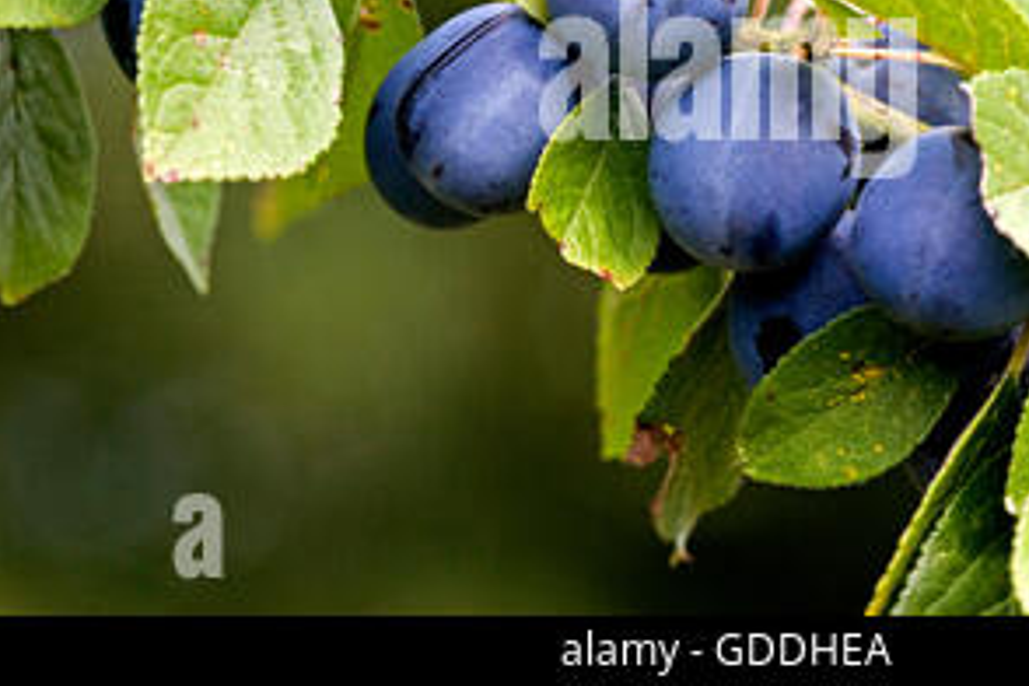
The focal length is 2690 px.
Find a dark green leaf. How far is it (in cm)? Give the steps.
Position in the image: (33, 162)
Edge pixels: (29, 33), (36, 292)
Span in the image = √((36 - 29)² + (292 - 33)²) = 259 px
True span ≈ 3.6 cm
Distance = focal length · true span / span in the image = 2690 · 3.6 / 259 = 37.4 cm
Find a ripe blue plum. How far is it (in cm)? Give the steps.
Position in the image: (943, 246)
Edge pixels: (883, 162), (1006, 330)
Span in the image = √((1006 - 883)² + (330 - 162)²) = 208 px
True span ≈ 2.4 cm
Distance = focal length · true span / span in the image = 2690 · 2.4 / 208 = 31.0 cm
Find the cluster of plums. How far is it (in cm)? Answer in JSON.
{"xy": [712, 141], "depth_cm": 31.3}
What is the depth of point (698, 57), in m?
0.32
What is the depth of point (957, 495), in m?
0.30
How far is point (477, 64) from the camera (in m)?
0.33
